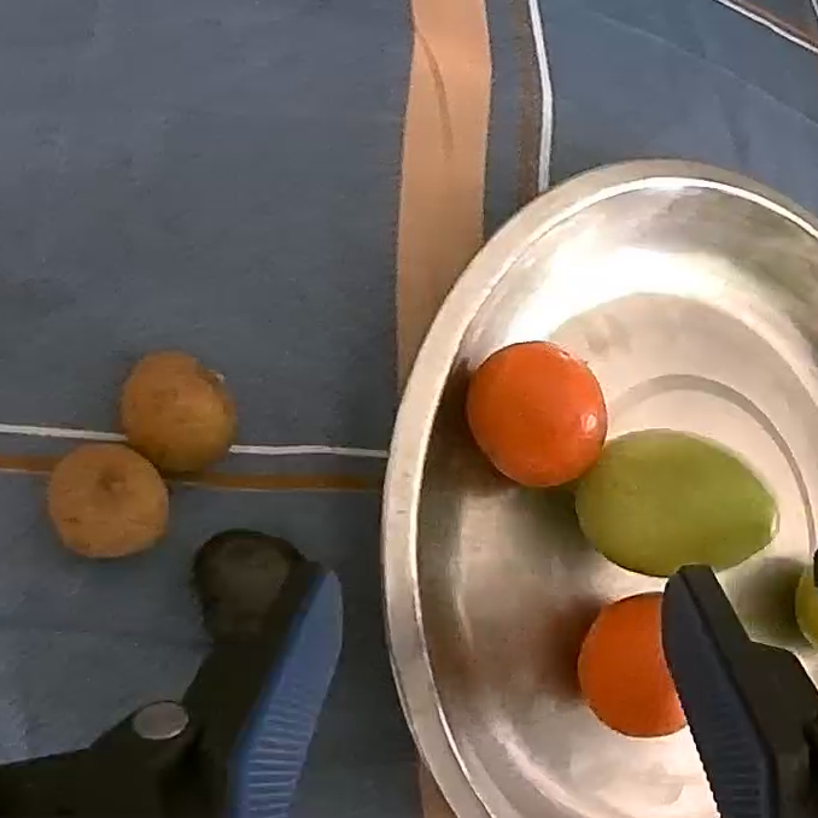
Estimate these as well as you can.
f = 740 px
1. From the steel bowl at pixel x=719, y=314, how far is the tangerine at pixel x=538, y=418 in cm?
About 10.5 cm.
2. Checking: how far is the tangerine at pixel x=538, y=418 from my camera right now in cm?
About 17.7 cm.
3. How wide does the hand have to open to take the tangerine at pixel x=538, y=418 in cm?
About 3.5 cm.
4. Of the steel bowl at pixel x=719, y=314 and the green fruit at pixel x=665, y=500, which one is farther from the camera?
The steel bowl.
